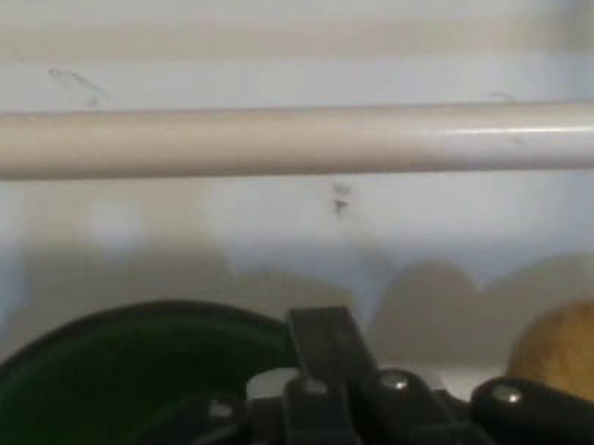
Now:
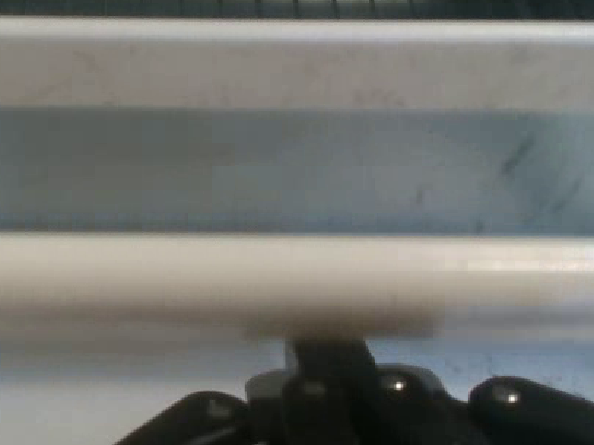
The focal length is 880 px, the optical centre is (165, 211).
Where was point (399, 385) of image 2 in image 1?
on the gripper
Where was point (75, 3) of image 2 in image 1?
out of view
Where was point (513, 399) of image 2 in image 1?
on the gripper
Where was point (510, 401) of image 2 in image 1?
on the gripper
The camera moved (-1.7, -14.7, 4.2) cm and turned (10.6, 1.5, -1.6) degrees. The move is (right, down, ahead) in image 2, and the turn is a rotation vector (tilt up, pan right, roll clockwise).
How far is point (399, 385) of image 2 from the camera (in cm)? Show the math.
Same point in image 1: it moves with the camera, so can't triangulate
Estimated depth ~ 13.4 cm
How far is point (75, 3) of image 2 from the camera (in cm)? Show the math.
Same point in image 1: out of view, so can't triangulate
Estimated depth ~ 59.4 cm
